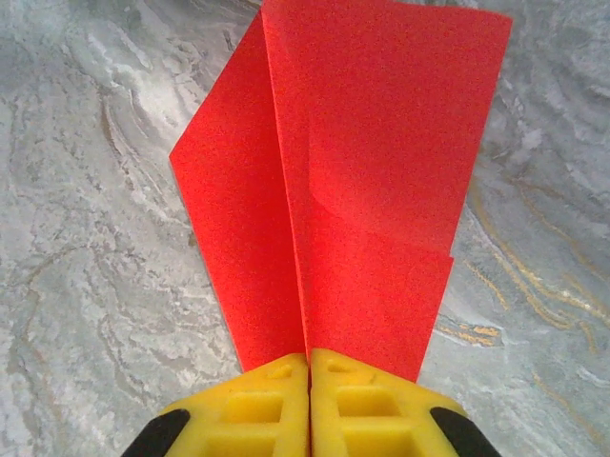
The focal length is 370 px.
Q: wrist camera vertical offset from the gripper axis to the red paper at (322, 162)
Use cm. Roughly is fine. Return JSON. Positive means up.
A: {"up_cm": 4}
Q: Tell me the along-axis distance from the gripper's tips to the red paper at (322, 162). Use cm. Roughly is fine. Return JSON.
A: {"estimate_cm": 5}
